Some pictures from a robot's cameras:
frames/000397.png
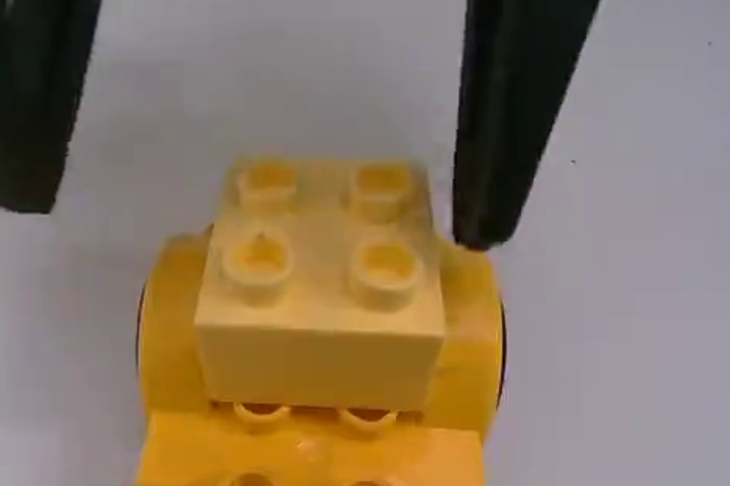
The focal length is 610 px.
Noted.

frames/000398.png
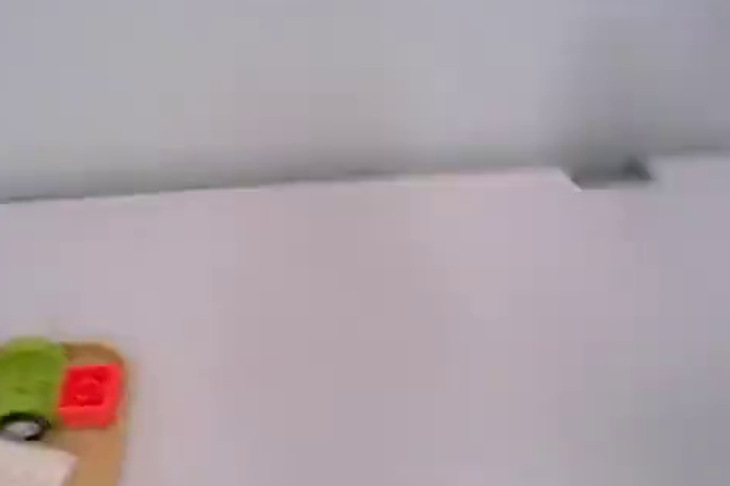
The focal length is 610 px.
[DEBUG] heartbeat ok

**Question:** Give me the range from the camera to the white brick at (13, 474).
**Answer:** approx. 33.9 centimeters

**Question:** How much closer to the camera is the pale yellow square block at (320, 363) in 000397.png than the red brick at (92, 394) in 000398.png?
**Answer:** 27.9 centimeters

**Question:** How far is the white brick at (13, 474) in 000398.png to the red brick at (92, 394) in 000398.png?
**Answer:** approx. 6.1 centimeters

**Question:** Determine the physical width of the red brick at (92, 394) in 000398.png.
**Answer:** approx. 3.7 centimeters

